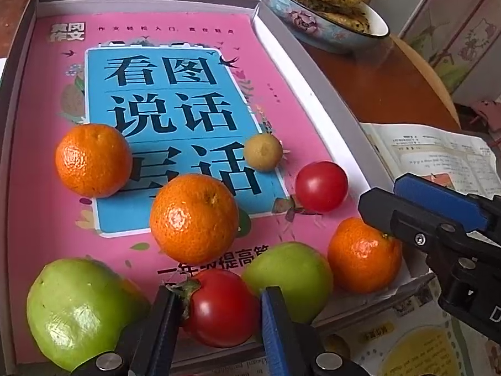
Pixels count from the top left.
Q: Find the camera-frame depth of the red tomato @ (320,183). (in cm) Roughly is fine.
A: 19
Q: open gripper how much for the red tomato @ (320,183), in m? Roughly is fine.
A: 0.03
